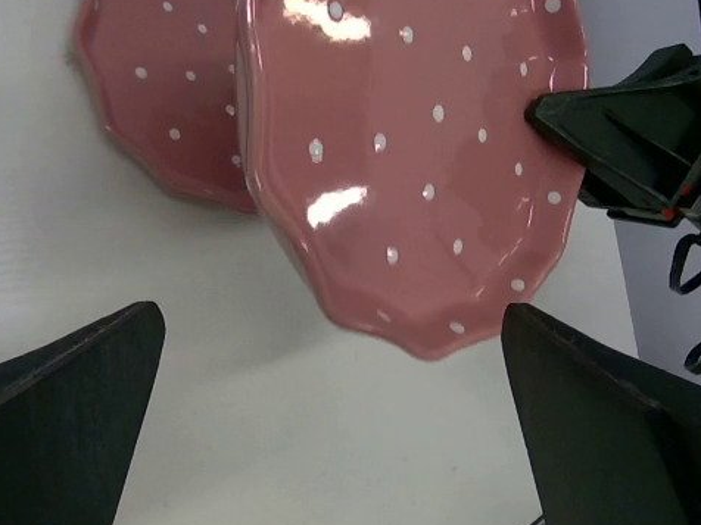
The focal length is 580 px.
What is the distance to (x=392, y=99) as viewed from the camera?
211 millimetres

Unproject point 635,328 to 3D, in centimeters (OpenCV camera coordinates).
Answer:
(39.5, 9.2, 79.3)

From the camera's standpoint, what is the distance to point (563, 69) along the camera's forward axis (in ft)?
0.88

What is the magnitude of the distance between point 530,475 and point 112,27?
52.2 centimetres

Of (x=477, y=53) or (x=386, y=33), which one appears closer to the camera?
(x=386, y=33)

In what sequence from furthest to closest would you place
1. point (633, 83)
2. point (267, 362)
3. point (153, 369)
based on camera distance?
point (267, 362), point (633, 83), point (153, 369)

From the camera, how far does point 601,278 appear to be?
689mm

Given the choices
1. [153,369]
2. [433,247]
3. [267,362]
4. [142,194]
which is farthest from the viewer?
[267,362]

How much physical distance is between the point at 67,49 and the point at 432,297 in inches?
10.03

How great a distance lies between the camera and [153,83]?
1.140 ft

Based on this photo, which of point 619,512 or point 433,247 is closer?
point 619,512

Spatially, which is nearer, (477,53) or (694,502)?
(694,502)

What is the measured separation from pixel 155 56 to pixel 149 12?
1.01 inches

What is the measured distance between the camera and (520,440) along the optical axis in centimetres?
55.8

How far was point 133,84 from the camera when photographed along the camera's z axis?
1.110ft

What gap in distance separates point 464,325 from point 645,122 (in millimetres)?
135

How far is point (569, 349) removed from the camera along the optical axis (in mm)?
106

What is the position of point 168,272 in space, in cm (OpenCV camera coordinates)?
(-11.1, 0.6, 35.1)

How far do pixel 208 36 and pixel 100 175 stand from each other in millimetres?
116

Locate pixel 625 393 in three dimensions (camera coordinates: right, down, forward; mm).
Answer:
(41, 19, 85)

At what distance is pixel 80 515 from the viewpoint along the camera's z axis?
10.7 cm

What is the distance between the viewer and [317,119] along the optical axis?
0.604 ft

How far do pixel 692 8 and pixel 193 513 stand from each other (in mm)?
754
